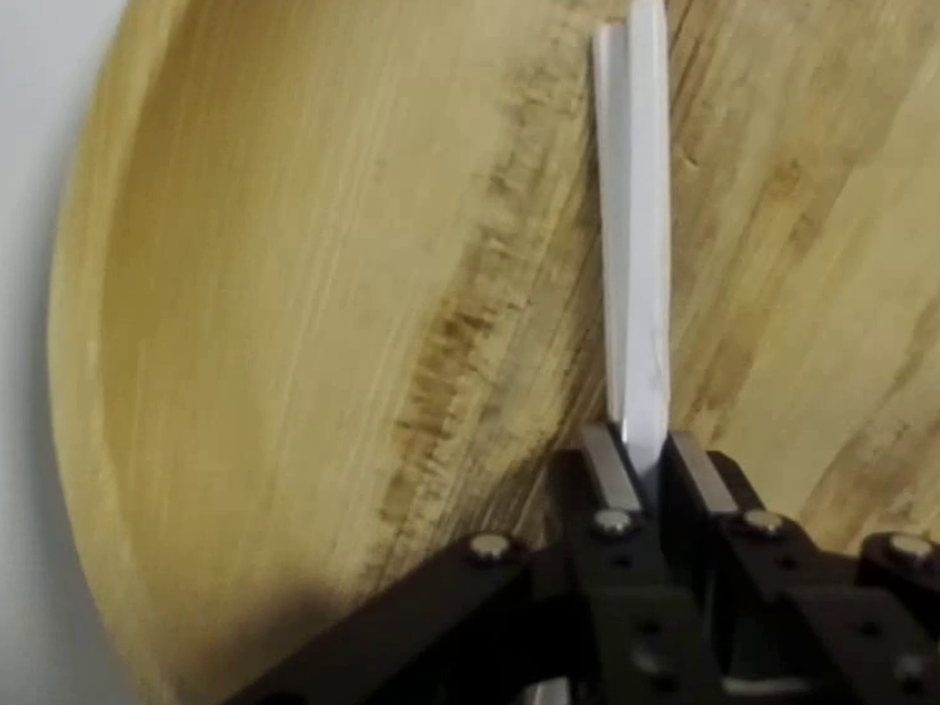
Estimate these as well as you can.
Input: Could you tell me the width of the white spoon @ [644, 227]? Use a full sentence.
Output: Side to side, the width of the white spoon @ [644, 227] is about 1.2 centimeters.
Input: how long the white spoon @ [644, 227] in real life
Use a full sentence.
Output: At its longest, the white spoon @ [644, 227] measures roughly 8.3 centimeters.
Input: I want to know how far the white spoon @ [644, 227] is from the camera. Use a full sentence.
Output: From where the picture was taken, the white spoon @ [644, 227] is about 16.5 centimeters away.
